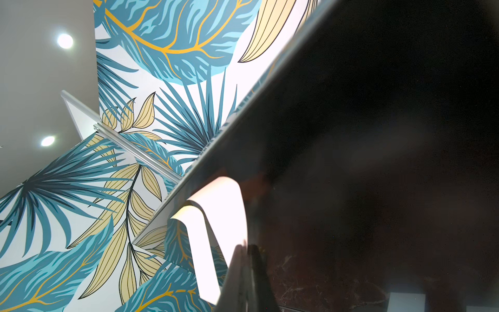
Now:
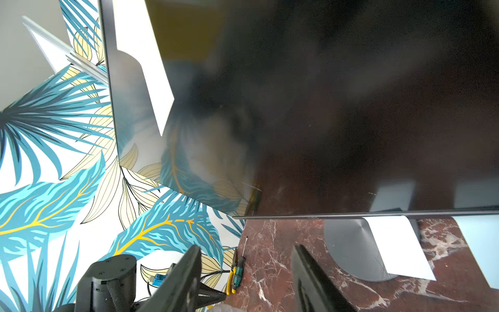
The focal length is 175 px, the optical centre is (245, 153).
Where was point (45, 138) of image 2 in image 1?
[60, 204]
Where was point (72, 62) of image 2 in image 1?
[97, 130]
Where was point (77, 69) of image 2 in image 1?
[101, 136]
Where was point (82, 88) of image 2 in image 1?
[103, 154]
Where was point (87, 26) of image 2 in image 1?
[118, 106]
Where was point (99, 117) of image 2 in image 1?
[114, 180]
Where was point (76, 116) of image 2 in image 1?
[93, 181]
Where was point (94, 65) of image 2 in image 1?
[116, 133]
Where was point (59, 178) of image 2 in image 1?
[67, 246]
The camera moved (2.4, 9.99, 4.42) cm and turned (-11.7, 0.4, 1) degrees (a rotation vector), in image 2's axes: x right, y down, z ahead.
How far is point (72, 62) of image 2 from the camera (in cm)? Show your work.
Same point in image 1: (97, 130)
Lens distortion: small, but non-square pixels can throw off triangulation
Depth ≈ 68.8 cm
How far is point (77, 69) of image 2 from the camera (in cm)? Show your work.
Same point in image 1: (101, 136)
Lens distortion: small, but non-square pixels can throw off triangulation
Depth ≈ 69.8 cm
